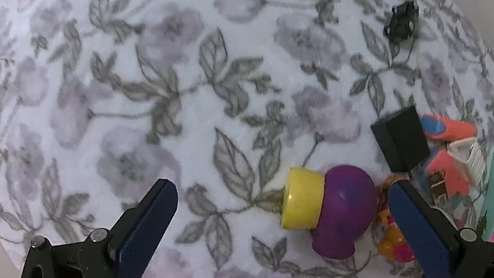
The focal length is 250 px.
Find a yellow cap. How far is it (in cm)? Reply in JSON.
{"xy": [302, 197], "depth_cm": 14.9}
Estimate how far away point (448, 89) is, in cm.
26.5
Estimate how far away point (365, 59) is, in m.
0.24
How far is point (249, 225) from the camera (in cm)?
17.5
